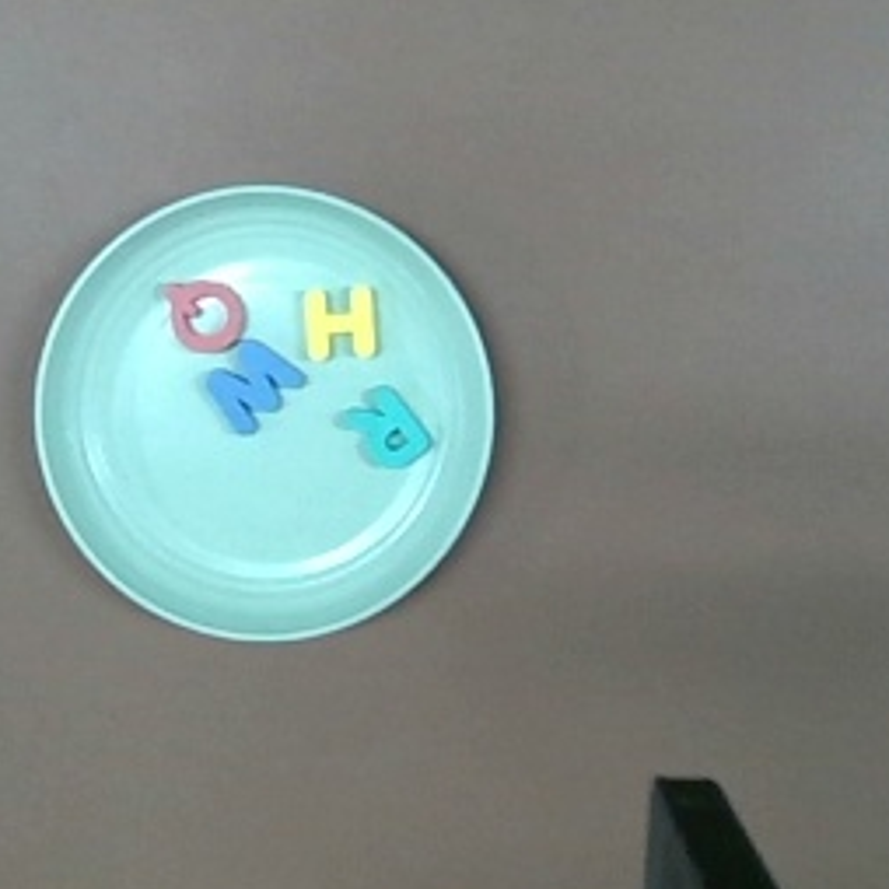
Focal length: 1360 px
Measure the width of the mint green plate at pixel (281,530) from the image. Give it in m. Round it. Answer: I'd estimate 0.20 m.
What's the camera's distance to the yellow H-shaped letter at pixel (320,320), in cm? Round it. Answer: Somewhere near 61 cm.
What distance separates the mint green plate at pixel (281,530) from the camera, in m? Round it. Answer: The camera is 0.61 m from the mint green plate at pixel (281,530).
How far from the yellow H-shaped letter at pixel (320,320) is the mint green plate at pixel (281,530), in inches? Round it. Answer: About 4 in apart.
